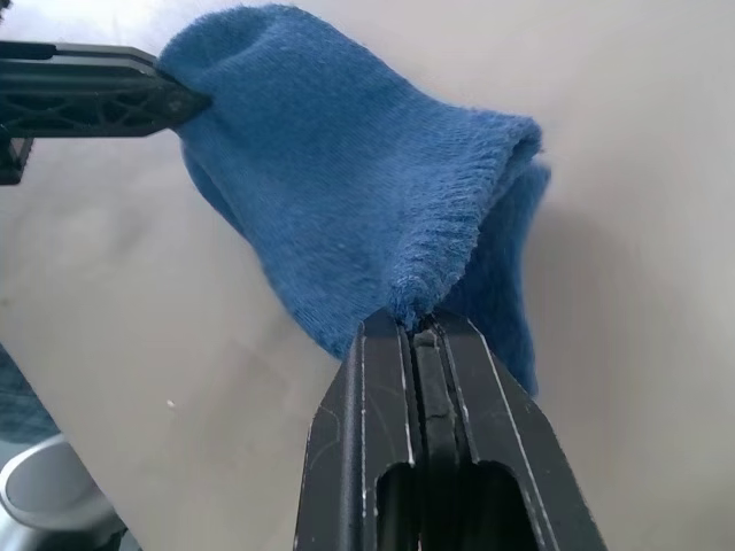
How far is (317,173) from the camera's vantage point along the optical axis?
0.149 metres

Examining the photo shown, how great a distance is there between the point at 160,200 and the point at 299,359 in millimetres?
111

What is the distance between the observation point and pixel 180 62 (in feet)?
0.529

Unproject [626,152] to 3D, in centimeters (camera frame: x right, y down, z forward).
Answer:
(8.7, -4.1, 14.8)

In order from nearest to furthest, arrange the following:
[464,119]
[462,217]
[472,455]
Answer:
[472,455] < [462,217] < [464,119]

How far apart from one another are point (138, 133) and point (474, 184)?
0.139 metres

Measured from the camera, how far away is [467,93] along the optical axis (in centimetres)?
17.8

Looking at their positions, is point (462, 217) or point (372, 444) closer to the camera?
point (372, 444)

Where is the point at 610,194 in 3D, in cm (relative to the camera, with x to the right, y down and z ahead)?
(7.9, -2.6, 14.3)

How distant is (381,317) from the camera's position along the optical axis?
3.25 inches

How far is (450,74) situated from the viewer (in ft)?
0.602

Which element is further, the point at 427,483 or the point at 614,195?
the point at 614,195

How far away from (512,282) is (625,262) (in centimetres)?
4.6

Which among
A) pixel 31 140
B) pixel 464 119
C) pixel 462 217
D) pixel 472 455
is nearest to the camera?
pixel 472 455

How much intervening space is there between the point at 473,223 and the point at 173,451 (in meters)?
0.139

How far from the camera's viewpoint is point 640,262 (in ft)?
0.434

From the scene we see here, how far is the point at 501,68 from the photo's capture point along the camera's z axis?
0.176m

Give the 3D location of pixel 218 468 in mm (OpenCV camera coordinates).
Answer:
(-50, 67, 157)

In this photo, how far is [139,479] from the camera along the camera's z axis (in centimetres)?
16.6

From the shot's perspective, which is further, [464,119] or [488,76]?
[488,76]

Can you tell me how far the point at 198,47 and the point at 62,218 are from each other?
12.9 centimetres

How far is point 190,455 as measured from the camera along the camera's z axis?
163 mm

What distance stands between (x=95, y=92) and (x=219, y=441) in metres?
0.130
